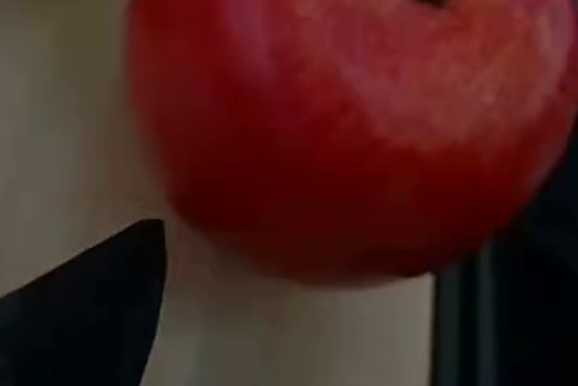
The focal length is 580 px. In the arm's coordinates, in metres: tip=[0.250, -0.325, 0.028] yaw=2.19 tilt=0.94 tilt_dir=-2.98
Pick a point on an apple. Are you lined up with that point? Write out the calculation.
Apple: pixel (356, 47)
Going straight down, the gripper lands at: (337, 249)
Error right in the picture ≈ -0.020 m (measured in the arm's xy plane; from this camera angle, the point appears right of the landing spot)
Error up in the picture ≈ 0.017 m
Picture right, in the arm's axes = (cos(yaw), sin(yaw)) = (cos(2.19), sin(2.19)) = (-0.580, 0.814)
Picture up, in the arm's axes = (-sin(yaw), cos(yaw)) = (-0.814, -0.580)
Move = error right × picture right + error up × picture up = -0.020 × (-0.580, 0.814) + 0.017 × (-0.814, -0.580) = (-0.002, -0.026) m
Target = tip + move = (0.250, -0.325) + (-0.002, -0.026) = (0.248, -0.351) m
Distance to move = √((-0.002)² + (-0.026)²) = 0.026 m
Lined up (within 0.02 m)? 0.026 ≥ 0.02, so no
